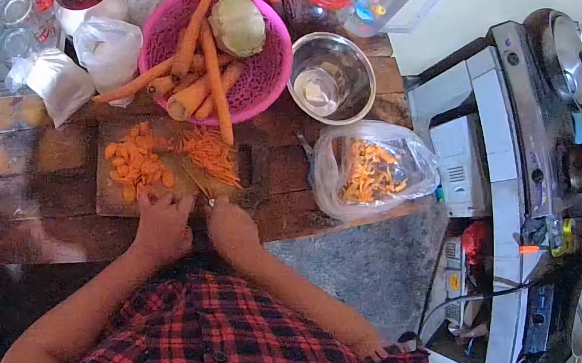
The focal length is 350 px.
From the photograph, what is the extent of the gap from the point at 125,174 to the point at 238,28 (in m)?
0.313

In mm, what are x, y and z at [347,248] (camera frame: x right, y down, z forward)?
(267, 303, 1570)

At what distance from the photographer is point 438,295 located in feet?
5.732

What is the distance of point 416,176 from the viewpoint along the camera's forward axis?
723 mm

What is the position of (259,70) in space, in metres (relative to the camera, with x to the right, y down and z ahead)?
(-0.056, -0.214, 0.649)

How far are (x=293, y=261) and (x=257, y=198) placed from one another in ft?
3.005

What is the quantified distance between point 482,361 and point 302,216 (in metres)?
1.394

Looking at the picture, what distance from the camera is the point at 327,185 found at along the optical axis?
0.608 m

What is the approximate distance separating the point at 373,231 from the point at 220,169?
3.930 feet

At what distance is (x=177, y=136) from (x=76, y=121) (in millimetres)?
194

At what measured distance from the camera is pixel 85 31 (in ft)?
1.296

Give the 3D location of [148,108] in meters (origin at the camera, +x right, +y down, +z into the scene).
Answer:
(-0.250, -0.130, 0.576)

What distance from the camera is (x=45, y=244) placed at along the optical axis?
1.670 feet

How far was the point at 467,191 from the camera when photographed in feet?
5.283

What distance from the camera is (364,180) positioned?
2.281 ft

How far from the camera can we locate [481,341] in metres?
1.420

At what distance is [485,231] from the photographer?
4.974 ft
